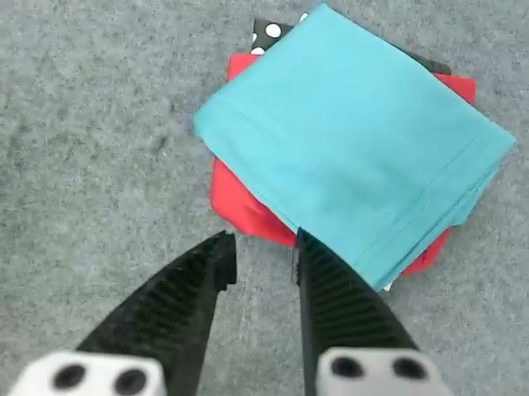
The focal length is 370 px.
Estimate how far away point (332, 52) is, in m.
0.26
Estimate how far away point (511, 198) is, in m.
0.34
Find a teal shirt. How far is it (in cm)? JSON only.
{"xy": [356, 140], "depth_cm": 23.9}
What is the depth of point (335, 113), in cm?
24.5
